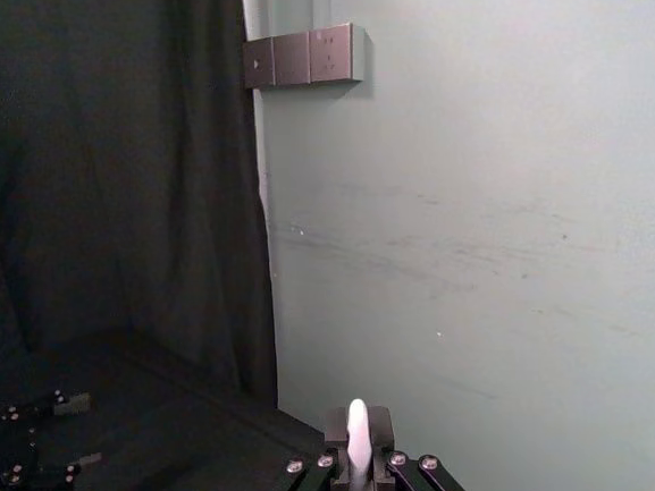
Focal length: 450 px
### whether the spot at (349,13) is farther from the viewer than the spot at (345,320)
no

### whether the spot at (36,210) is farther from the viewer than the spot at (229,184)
no

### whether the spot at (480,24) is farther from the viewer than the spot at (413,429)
no

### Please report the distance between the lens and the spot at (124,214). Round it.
That's 87 centimetres.

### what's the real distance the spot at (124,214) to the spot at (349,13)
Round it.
56 centimetres

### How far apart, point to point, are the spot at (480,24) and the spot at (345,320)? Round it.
I'd say 58 centimetres.

